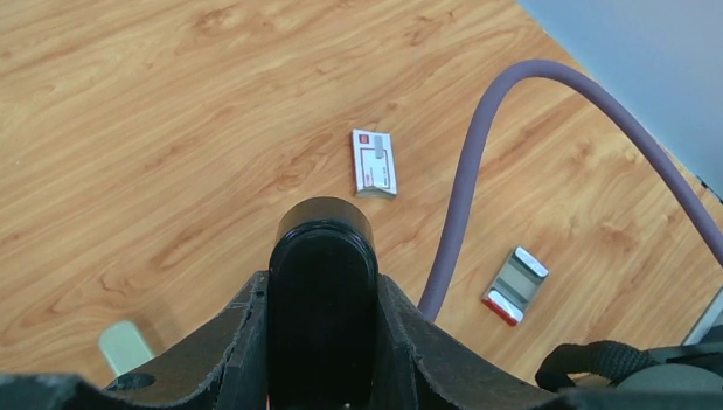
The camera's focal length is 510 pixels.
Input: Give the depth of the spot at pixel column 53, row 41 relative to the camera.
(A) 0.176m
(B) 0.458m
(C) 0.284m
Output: (B)
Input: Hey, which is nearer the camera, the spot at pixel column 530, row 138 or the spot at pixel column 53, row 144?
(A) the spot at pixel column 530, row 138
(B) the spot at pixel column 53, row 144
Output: (B)
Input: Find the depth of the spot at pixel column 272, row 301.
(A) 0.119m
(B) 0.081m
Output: (A)
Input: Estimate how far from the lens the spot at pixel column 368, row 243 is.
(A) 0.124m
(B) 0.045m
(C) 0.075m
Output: (A)
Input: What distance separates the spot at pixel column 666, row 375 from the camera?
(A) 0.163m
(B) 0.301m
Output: (A)
